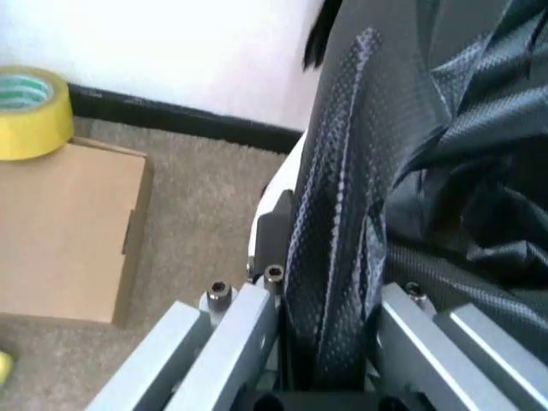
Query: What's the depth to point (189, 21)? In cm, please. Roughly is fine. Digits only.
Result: 34
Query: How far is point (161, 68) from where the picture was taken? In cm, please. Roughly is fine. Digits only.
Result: 39
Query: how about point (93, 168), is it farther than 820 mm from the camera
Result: No
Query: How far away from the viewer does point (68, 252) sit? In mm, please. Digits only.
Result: 339
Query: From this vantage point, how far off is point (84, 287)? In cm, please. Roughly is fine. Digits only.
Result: 33
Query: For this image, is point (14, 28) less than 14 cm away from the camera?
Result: No
